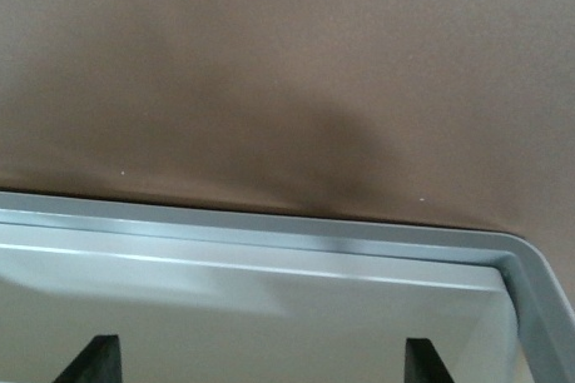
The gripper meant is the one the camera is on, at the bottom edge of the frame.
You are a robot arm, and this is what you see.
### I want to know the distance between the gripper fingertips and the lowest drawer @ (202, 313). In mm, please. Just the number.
59

